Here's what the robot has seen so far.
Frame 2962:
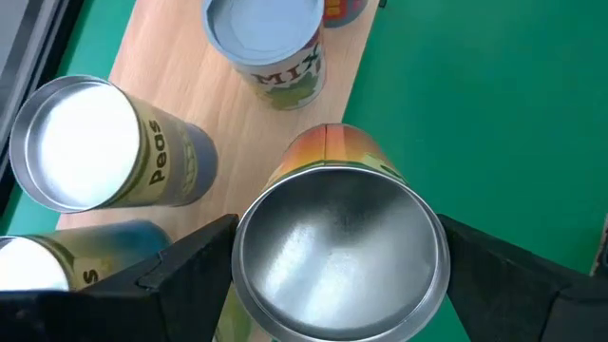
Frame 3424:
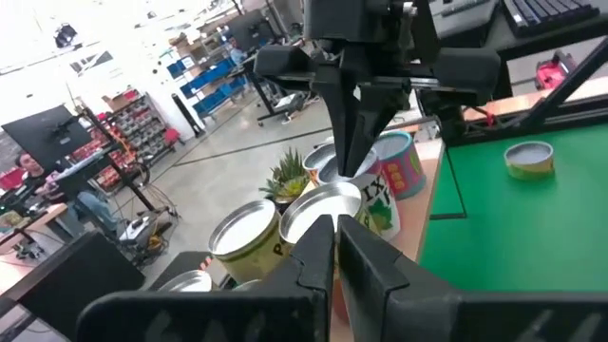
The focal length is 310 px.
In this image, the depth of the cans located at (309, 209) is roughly 9.4 inches.
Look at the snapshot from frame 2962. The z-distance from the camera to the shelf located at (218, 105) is 9.5 inches.
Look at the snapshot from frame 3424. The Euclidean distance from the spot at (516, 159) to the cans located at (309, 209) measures 16.7 inches.
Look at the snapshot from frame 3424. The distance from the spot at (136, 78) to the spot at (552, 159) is 217.4 inches.
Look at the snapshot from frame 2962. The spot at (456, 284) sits 3.5 inches from the camera.
